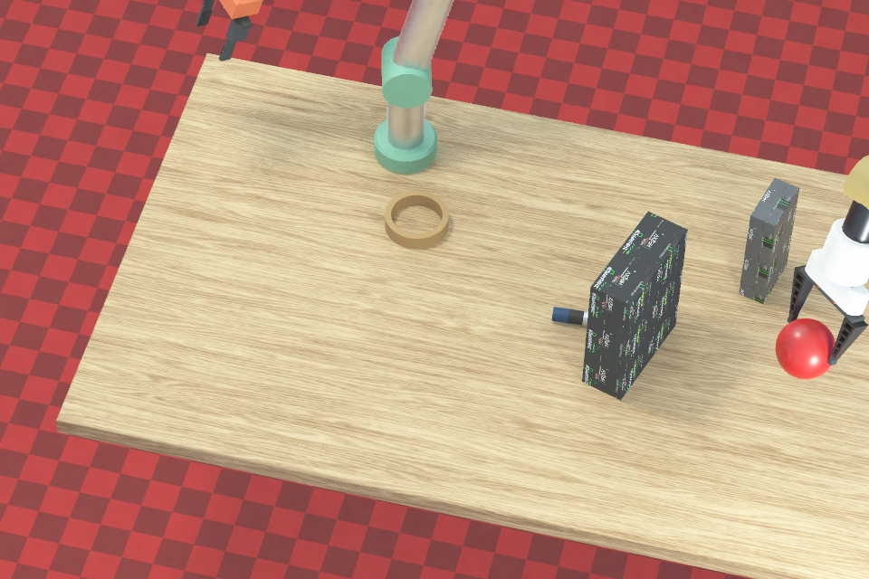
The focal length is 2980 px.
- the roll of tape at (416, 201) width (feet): 0.3
